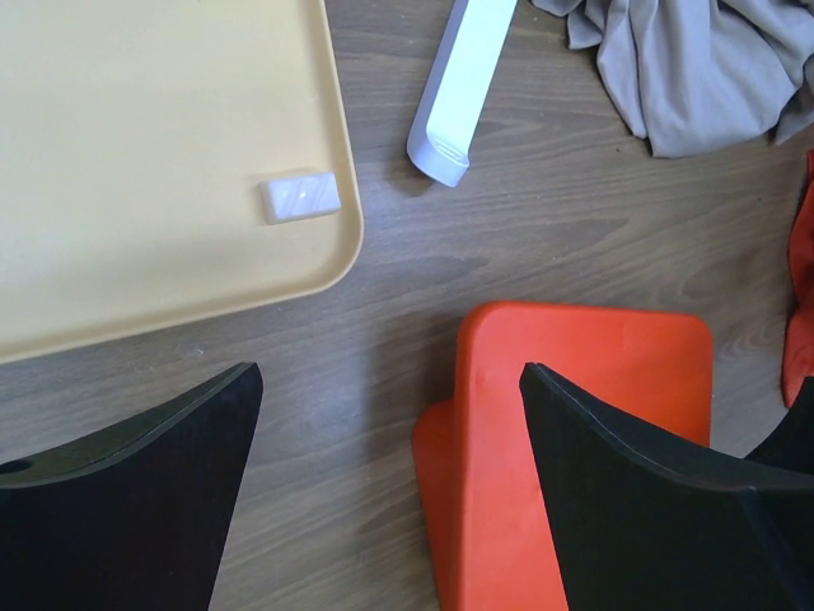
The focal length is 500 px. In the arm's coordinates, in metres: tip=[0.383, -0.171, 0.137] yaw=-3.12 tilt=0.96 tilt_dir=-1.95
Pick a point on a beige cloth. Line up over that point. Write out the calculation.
Beige cloth: pixel (702, 75)
Going straight down, the gripper lands at: (284, 343)
Error right in the picture ≈ 0.284 m
Error up in the picture ≈ 0.180 m
Picture right, in the arm's axes = (cos(yaw), sin(yaw)) = (cos(-3.12), sin(-3.12)) = (-1.000, -0.022)
Picture up, in the arm's axes = (-sin(yaw), cos(yaw)) = (0.022, -1.000)
Move = error right · picture right + error up · picture up = 0.284 · (-1.000, -0.022) + 0.180 · (0.022, -1.000) = (-0.280, -0.186) m
Goal = tip + move = (0.383, -0.171) + (-0.280, -0.186) = (0.103, -0.357) m
Distance to move = √((-0.280)² + (-0.186)²) = 0.336 m
Lined up already (within 0.02 m)? 0.336 ≥ 0.02, so no
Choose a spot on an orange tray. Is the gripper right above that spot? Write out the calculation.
Orange tray: pixel (645, 362)
Going straight down, the gripper lands at: (284, 343)
Error right in the picture ≈ 0.192 m
Error up in the picture ≈ -0.013 m
Picture right, in the arm's axes = (cos(yaw), sin(yaw)) = (cos(-3.12), sin(-3.12)) = (-1.000, -0.022)
Picture up, in the arm's axes = (-sin(yaw), cos(yaw)) = (0.022, -1.000)
Move = error right · picture right + error up · picture up = 0.192 · (-1.000, -0.022) + (-0.013) · (0.022, -1.000) = (-0.192, 0.009) m
Goal = tip + move = (0.383, -0.171) + (-0.192, 0.009) = (0.191, -0.162) m
Distance to move = √((-0.192)² + 0.009²) = 0.192 m
Lined up (within 0.02 m)? 0.192 ≥ 0.02, so no
